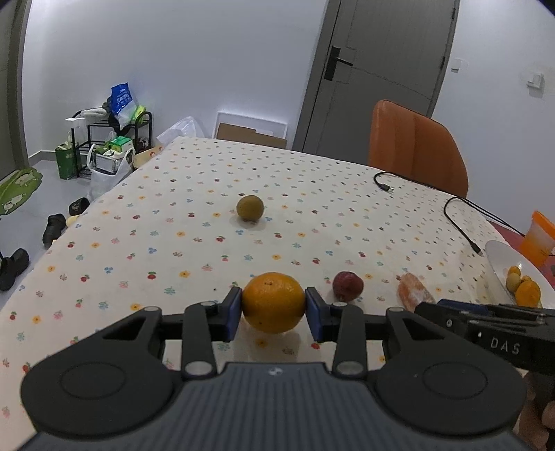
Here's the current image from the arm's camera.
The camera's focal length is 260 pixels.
If you index the photo as a matrix with rows counted from the top, does the small round greenish-brown fruit at pixel x=249, y=209 sit in an earlier row than the red fruit at pixel x=347, y=285?
yes
Of the small round greenish-brown fruit at pixel x=249, y=209 or the red fruit at pixel x=347, y=285, which would a left-moving sweep hit last?
the small round greenish-brown fruit
To find the small round greenish-brown fruit at pixel x=249, y=209 in the image after spotting the red fruit at pixel x=347, y=285, should I look right or left?
left
